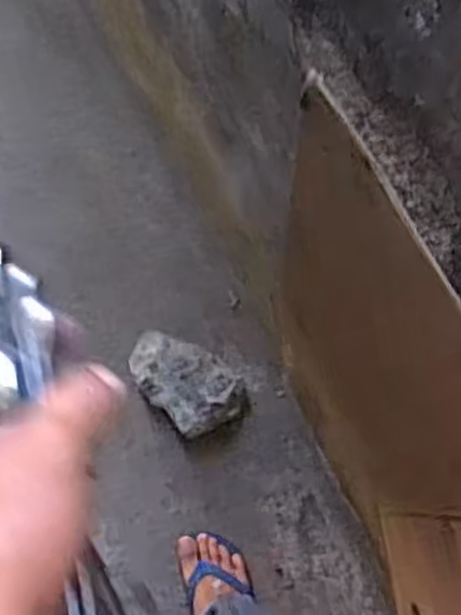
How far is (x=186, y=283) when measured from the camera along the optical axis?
153.5 cm

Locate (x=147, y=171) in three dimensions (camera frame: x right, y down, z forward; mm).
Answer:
(-158, -255, 1580)

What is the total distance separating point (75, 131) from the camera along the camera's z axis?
1.658 meters

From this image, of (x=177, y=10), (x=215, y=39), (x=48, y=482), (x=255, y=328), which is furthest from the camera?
(x=255, y=328)

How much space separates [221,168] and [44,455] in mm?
1022

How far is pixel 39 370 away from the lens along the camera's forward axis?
12.83 inches

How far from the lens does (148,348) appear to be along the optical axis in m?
1.376

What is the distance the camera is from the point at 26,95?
1702mm

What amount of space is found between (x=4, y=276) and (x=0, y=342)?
2.8 centimetres

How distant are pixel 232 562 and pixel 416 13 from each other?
91.1cm

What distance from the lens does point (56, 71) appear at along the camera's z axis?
173.4cm

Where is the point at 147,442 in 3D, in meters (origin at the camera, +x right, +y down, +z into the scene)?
(-0.140, 0.228, 1.366)

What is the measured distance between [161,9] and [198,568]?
841 mm

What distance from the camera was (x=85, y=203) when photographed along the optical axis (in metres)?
1.606

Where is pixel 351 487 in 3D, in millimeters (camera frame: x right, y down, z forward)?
(196, 291, 1315)

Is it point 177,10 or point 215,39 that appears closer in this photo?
point 215,39

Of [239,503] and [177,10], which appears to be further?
[239,503]

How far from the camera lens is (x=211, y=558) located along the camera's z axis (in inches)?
49.43

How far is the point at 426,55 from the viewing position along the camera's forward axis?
587 mm

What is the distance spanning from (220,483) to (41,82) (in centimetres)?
91.7

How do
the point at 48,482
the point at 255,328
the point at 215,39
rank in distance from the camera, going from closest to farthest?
the point at 48,482 → the point at 215,39 → the point at 255,328

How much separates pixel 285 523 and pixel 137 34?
0.890 meters

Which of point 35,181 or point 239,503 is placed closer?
point 239,503
